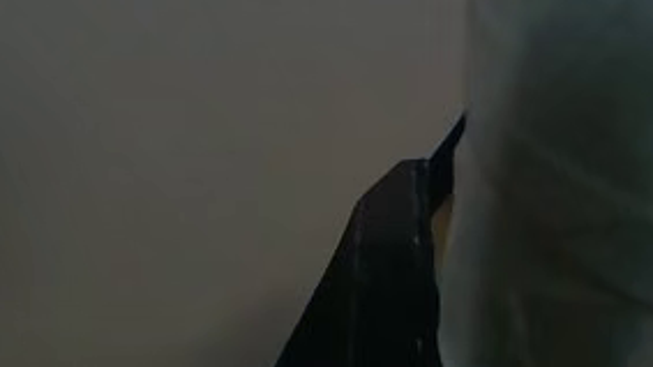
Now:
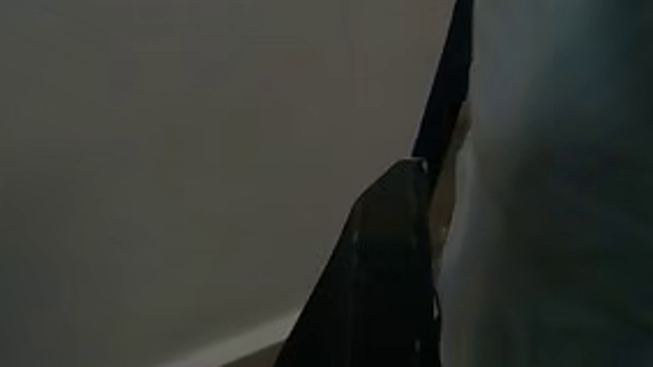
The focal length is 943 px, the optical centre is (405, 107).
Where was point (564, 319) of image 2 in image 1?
on the gripper
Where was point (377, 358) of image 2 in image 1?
on the gripper
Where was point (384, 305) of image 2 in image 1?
on the gripper
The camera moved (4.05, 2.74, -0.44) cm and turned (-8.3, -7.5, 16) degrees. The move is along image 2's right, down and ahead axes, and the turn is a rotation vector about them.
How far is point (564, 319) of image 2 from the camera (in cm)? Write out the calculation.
In image 1: it moves with the camera, so can't triangulate
Depth ≈ 6.2 cm
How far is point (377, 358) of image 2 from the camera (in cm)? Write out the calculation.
In image 1: it moves with the camera, so can't triangulate
Depth ≈ 7.1 cm
